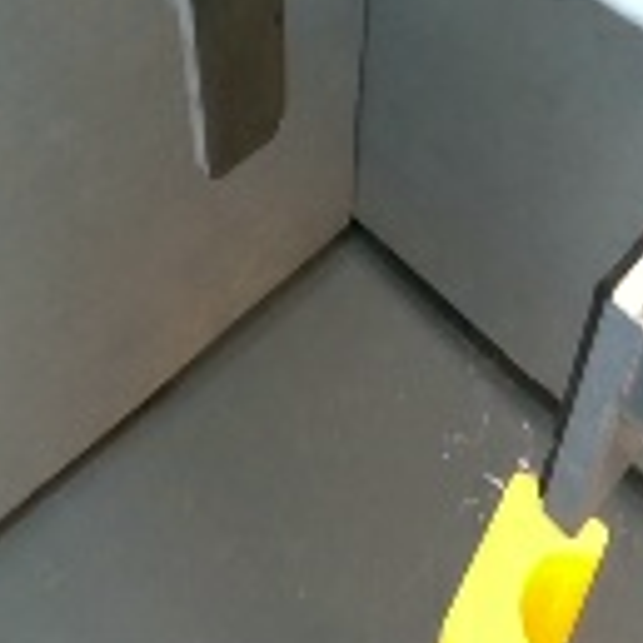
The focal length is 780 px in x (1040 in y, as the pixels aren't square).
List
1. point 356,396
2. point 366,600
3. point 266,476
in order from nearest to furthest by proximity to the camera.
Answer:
point 366,600 < point 266,476 < point 356,396

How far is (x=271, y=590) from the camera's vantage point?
1.022 feet

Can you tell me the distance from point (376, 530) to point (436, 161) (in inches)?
5.81

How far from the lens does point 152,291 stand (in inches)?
14.14

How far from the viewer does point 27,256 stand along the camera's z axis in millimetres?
332

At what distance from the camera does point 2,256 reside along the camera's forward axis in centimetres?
32.7

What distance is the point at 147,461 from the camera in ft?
1.14

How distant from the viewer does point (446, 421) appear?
0.36 m

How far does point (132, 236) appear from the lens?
35.6 cm

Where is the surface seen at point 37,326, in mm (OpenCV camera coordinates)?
(-120, 2, 333)

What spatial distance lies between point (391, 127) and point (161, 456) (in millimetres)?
173

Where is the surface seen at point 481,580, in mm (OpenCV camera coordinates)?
(42, 51, 201)

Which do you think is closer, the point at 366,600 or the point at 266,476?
the point at 366,600

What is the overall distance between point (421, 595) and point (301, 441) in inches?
3.07

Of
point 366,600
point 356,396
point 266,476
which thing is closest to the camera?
point 366,600

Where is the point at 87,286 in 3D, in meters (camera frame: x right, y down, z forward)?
(-0.101, -0.011, 0.344)

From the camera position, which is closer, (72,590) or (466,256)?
(72,590)

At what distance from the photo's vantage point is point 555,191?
0.36 m

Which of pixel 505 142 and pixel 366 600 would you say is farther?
pixel 505 142

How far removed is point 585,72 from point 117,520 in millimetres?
257

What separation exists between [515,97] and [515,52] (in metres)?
0.02

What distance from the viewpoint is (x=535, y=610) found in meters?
0.22

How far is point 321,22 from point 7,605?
0.26m
